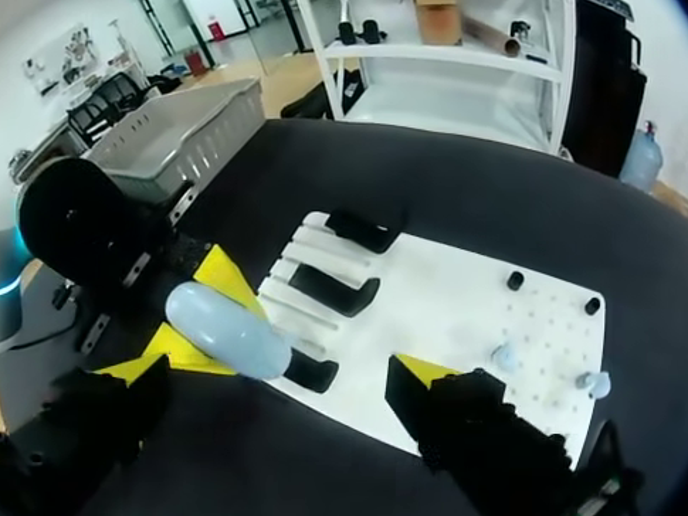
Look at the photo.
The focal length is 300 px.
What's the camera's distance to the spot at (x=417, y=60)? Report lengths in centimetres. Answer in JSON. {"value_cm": 152.3}
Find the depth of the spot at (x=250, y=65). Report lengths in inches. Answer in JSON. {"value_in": 117.4}
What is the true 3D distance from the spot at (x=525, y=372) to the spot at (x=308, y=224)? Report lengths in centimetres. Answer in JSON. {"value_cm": 22.6}
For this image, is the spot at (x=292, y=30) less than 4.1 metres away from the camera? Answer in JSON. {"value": true}
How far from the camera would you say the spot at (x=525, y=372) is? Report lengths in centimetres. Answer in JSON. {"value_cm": 17.4}
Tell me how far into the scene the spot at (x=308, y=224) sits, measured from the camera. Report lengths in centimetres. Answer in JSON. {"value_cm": 28.1}
